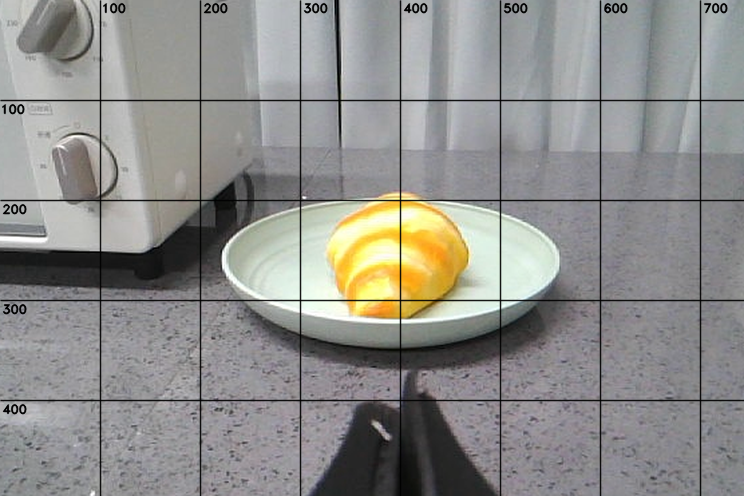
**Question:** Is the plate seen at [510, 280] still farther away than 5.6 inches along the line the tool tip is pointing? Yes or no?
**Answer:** yes

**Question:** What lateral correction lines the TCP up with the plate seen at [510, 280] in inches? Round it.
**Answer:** 3 right

